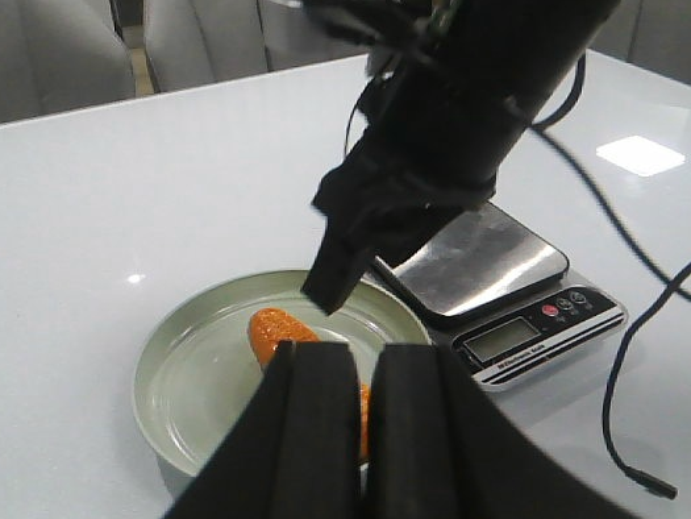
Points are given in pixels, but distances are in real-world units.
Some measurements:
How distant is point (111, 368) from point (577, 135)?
I'd say 58.4 cm.
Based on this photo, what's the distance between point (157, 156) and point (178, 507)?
My estimate is 70.0 cm.
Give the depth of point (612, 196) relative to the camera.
65.5 cm.
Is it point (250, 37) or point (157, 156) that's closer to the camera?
It looks like point (157, 156) is nearer.
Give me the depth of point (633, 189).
66.6 cm.
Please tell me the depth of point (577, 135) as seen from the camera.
76.9 cm, roughly.
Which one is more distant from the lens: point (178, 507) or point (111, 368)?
Point (111, 368) is deeper.
